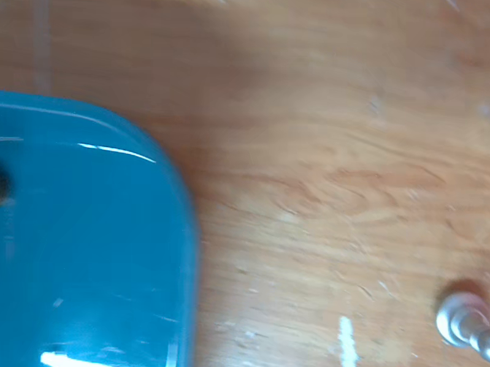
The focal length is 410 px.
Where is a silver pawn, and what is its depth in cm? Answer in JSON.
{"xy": [463, 315], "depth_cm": 19.1}
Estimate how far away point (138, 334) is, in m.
0.220
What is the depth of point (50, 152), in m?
0.216
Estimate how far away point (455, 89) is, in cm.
19.4
